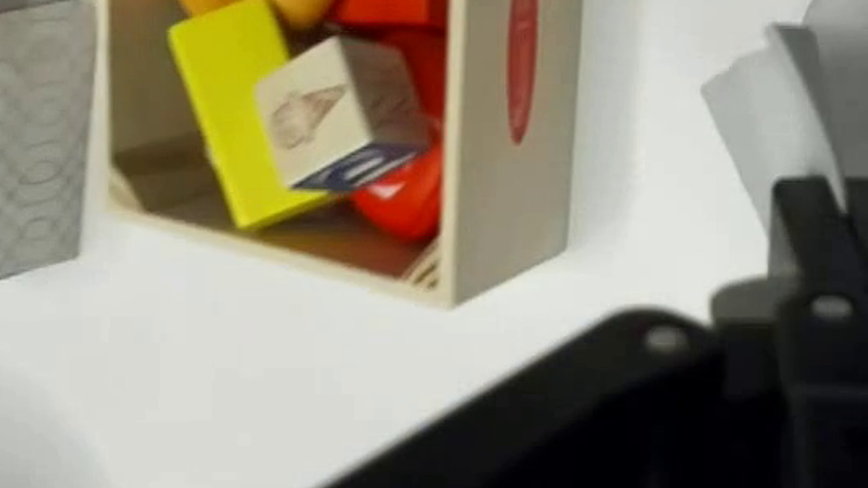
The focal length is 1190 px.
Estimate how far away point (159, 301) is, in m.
0.445
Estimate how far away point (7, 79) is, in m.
0.408
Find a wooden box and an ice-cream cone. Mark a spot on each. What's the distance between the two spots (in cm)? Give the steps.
Wooden box: at (530, 212), depth ≈ 34.0 cm
Ice-cream cone: at (306, 117), depth ≈ 29.9 cm
Offset across the image ≈ 6.0 cm
Depth offset = 34.0 − 29.9 = 4.1 cm
Straight-line distance = √(offset across the image² + depth offset²) = √(6.0² + 4.1²) = 7.3 cm
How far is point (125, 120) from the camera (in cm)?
35.9
